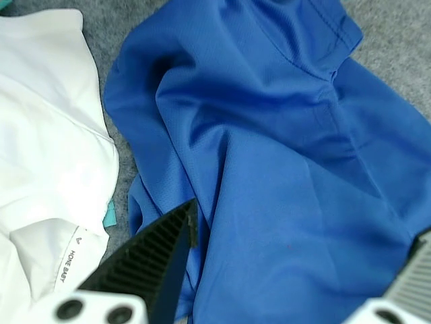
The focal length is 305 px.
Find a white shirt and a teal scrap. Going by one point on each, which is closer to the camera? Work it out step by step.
White shirt: at (47, 135), depth ≈ 20.3 cm
Teal scrap: at (108, 214), depth ≈ 23.1 cm
Compare the depths: 20.3 < 23.1
Closer: white shirt
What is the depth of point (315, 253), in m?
0.234
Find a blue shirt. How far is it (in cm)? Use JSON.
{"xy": [282, 155], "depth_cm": 22.3}
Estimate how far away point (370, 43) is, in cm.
20.2
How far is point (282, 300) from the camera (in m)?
0.239
